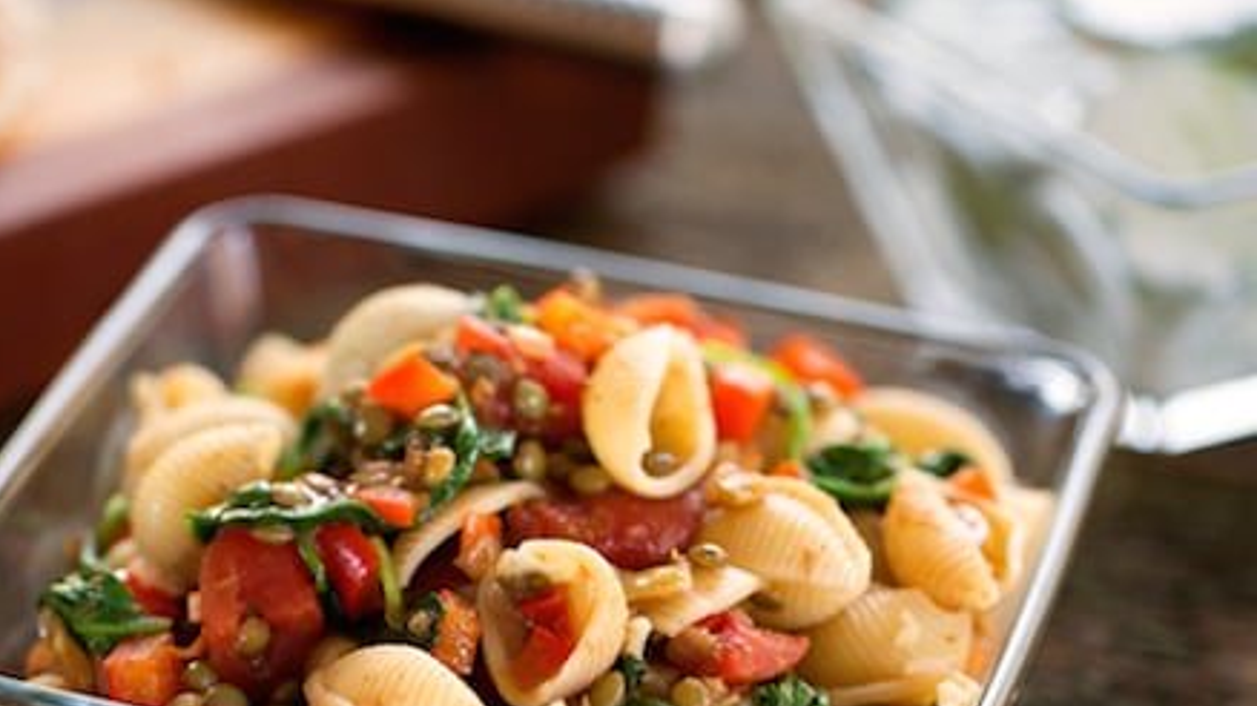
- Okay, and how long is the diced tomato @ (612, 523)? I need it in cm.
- 2.6 cm
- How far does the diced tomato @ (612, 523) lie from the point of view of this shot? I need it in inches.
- 18.0 in
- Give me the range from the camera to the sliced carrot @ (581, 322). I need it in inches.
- 19.0 in
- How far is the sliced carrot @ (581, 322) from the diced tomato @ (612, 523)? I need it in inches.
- 1.5 in
